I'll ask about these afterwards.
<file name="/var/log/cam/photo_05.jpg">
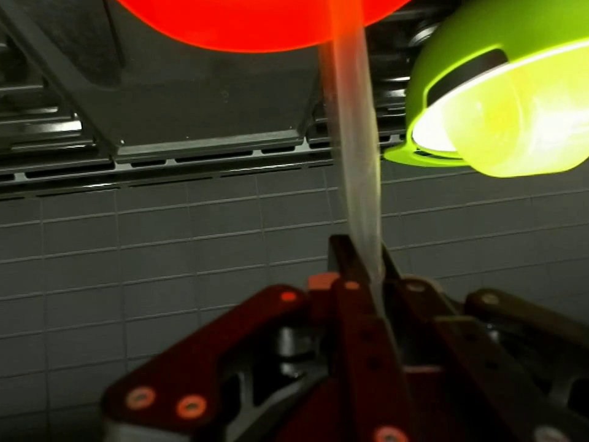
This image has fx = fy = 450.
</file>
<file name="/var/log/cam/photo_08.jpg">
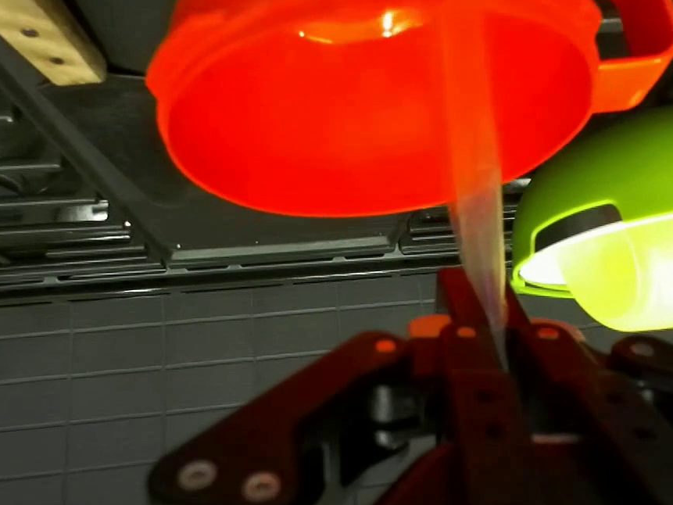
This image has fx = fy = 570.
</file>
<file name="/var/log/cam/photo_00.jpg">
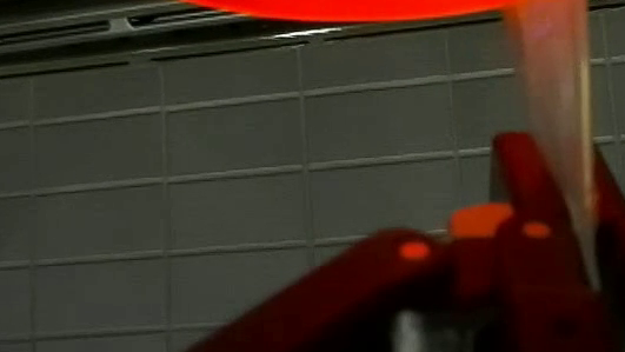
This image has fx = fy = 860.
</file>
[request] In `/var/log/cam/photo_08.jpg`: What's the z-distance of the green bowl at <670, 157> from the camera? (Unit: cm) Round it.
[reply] ~28 cm.
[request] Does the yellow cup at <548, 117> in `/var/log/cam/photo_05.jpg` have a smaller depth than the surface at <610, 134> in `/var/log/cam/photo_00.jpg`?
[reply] Yep.
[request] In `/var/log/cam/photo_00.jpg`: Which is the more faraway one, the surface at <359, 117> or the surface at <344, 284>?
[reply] The surface at <359, 117>.
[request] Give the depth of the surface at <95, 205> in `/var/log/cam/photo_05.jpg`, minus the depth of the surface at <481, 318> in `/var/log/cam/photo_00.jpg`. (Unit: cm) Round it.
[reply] 48 cm.
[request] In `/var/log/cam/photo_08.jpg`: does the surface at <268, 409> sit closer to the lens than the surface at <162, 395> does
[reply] Yep.
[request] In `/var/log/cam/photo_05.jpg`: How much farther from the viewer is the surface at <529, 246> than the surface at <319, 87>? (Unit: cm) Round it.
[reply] ~22 cm.
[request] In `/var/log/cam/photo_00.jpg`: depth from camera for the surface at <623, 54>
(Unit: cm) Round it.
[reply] ~50 cm.
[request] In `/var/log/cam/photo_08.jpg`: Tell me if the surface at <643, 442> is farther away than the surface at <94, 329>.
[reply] Nope.
